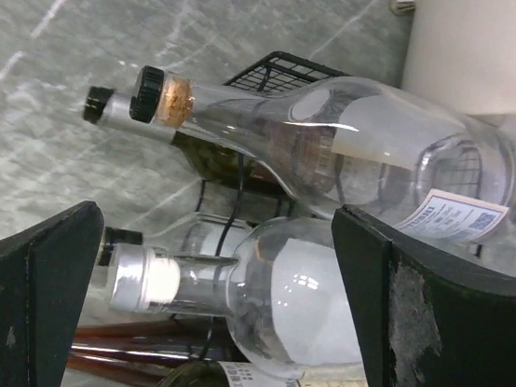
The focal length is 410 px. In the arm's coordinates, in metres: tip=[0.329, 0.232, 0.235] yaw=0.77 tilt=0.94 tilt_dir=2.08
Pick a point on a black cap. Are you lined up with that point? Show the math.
Black cap: at (149, 84)
Spot straight below the gripper: (144, 187)
Offset right in the image ≈ -0.018 m
Offset up in the image ≈ 0.058 m
Image right, in the arm's axes = (cos(yaw), sin(yaw)) = (cos(0.77), sin(0.77)) = (0.718, 0.696)
Image up, in the arm's axes = (-sin(yaw), cos(yaw)) = (-0.696, 0.718)
Move = offset right * image right + offset up * image up = -0.018 * (0.718, 0.696) + 0.058 * (-0.696, 0.718) = (-0.053, 0.029) m
Goal = tip + move = (0.329, 0.232) + (-0.053, 0.029) = (0.276, 0.261) m
Distance to move = sqrt((-0.053)^2 + 0.029^2) = 0.060 m
Lined up (within 0.02 m)? 0.060 >= 0.02, so no
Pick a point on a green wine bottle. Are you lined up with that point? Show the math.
Green wine bottle: at (211, 158)
Spot straight below the gripper: (144, 187)
Offset right in the image ≈ 0.046 m
Offset up in the image ≈ 0.025 m
Image right, in the arm's axes = (cos(yaw), sin(yaw)) = (cos(0.77), sin(0.77)) = (0.718, 0.696)
Image up, in the arm's axes = (-sin(yaw), cos(yaw)) = (-0.696, 0.718)
Move = offset right * image right + offset up * image up = 0.046 * (0.718, 0.696) + 0.025 * (-0.696, 0.718) = (0.016, 0.050) m
Goal = tip + move = (0.329, 0.232) + (0.016, 0.050) = (0.345, 0.282) m
Distance to move = sqrt(0.016^2 + 0.050^2) = 0.052 m
Lined up (within 0.02 m)? 0.052 >= 0.02, so no
